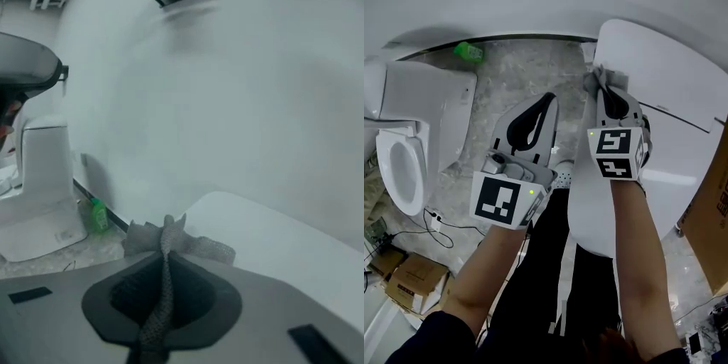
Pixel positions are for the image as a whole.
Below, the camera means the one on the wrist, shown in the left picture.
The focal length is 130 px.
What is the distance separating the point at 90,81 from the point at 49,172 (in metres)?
0.538

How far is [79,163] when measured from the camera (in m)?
0.833

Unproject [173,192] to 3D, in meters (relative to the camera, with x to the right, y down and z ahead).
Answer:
(-0.030, 0.036, 0.435)

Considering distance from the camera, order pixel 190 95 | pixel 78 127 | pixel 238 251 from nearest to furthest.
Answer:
1. pixel 238 251
2. pixel 190 95
3. pixel 78 127

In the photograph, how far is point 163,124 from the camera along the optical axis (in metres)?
0.377

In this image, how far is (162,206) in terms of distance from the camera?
1.574 ft

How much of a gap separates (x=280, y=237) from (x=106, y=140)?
703mm

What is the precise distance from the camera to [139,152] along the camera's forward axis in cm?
46.1

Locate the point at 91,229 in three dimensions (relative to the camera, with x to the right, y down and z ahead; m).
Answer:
(-0.561, 0.300, 0.667)

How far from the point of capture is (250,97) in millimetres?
242

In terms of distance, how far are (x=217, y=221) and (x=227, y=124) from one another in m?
0.228

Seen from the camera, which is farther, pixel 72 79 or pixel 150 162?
pixel 72 79

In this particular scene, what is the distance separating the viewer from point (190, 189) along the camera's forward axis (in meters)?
0.395

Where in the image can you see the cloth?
(207, 247)

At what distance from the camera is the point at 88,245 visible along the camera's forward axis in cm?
57.3

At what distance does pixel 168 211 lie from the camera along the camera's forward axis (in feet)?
1.547

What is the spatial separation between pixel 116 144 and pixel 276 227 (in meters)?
0.603

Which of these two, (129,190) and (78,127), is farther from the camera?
(78,127)
